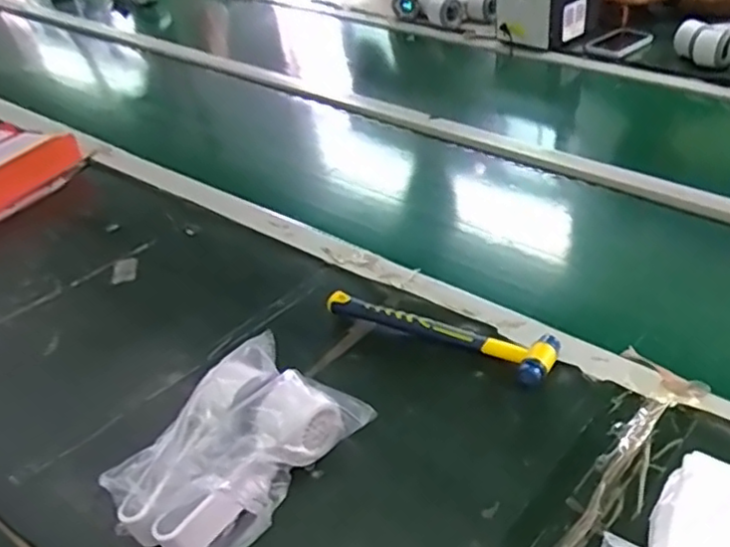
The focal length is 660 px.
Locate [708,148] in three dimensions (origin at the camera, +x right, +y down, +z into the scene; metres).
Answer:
(1.022, -0.370, 1.885)

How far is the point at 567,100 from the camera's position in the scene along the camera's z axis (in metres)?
1.415

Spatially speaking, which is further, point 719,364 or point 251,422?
point 719,364

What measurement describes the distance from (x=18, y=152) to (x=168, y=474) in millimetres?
680

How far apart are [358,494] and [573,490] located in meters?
0.178

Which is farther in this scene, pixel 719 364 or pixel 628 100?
pixel 628 100

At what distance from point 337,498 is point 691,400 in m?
0.320

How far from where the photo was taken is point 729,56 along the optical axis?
3.591ft

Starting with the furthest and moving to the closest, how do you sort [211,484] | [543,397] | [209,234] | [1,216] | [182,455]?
[1,216], [209,234], [543,397], [182,455], [211,484]

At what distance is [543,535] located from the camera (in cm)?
46.0

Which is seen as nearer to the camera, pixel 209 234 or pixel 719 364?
pixel 719 364

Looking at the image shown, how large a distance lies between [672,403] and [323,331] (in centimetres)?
35.5

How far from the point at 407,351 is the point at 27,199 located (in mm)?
628

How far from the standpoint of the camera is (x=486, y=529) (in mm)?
478

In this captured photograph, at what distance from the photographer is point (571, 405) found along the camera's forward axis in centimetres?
55.9

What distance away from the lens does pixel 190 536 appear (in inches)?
19.17

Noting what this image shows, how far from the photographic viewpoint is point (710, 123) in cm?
178.1

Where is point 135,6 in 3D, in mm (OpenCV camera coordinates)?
(-528, -625, 1863)

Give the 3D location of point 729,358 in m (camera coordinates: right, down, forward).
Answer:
(0.365, 0.083, 0.602)

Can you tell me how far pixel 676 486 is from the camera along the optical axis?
40.5 cm

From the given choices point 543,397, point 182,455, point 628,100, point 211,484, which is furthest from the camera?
point 628,100

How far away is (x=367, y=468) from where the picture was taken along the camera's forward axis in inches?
21.72

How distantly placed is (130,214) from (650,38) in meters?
0.982
